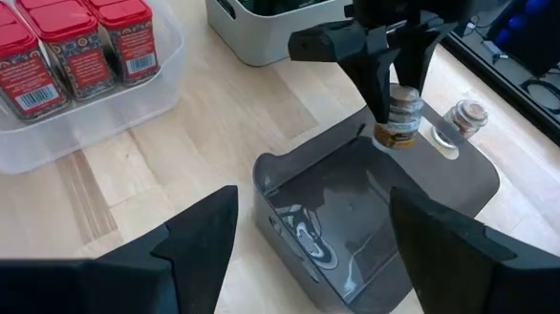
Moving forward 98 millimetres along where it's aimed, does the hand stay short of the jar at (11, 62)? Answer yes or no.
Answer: yes
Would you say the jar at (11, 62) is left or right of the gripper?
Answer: left
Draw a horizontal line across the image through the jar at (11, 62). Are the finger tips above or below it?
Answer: below
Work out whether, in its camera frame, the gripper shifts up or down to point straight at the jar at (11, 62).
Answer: up
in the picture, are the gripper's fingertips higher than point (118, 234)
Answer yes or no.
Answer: yes
